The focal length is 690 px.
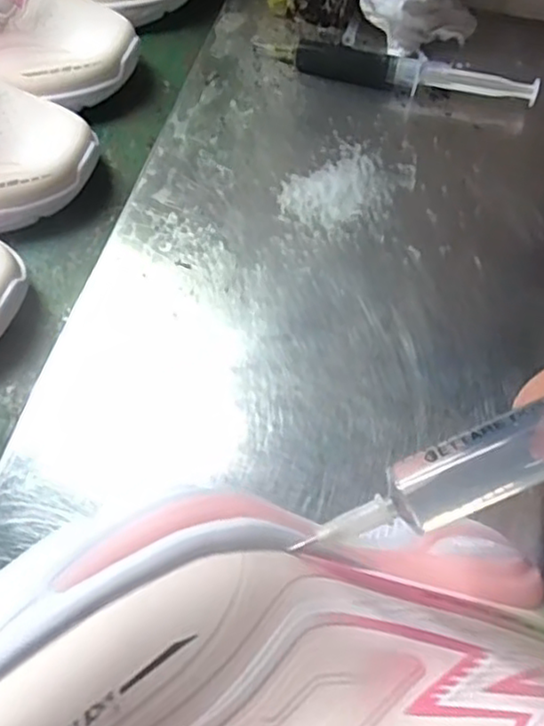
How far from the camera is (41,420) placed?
322 mm

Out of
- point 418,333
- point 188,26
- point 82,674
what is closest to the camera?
point 82,674

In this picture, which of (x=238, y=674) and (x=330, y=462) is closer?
(x=238, y=674)

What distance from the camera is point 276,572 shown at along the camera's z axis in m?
0.168

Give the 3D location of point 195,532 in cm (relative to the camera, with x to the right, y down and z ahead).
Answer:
(-1.7, 3.6, 16.0)

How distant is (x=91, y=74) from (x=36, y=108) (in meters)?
0.049

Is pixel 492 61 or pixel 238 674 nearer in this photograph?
pixel 238 674

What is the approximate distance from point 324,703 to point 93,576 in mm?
55

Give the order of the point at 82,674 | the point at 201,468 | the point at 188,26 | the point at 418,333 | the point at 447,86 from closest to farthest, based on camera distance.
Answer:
the point at 82,674 → the point at 201,468 → the point at 418,333 → the point at 447,86 → the point at 188,26

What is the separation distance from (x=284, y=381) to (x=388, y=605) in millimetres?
163

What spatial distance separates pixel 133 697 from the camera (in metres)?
0.134

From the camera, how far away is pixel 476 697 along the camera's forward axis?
0.179 metres

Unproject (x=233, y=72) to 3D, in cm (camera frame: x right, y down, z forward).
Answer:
(-2.4, -18.3, 41.6)

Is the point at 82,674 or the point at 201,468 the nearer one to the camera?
the point at 82,674

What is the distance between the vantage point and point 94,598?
13.9 cm

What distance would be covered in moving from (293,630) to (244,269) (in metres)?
0.225

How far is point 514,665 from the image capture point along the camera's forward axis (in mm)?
194

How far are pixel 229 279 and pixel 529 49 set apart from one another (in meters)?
0.259

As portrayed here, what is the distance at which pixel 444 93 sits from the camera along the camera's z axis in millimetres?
407

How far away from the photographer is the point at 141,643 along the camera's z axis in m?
0.139

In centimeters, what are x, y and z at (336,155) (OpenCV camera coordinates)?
(3.7, -12.1, 39.2)

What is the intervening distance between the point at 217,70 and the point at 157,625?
35.8 cm

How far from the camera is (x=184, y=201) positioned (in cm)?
37.7
